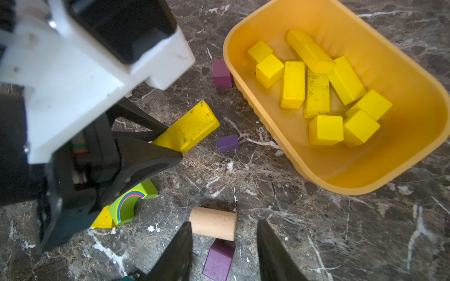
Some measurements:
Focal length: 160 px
The fingertips would come level with the wooden cylinder after a forward move of 7cm.
Compared with the jaws, the wooden cylinder is off to the left.
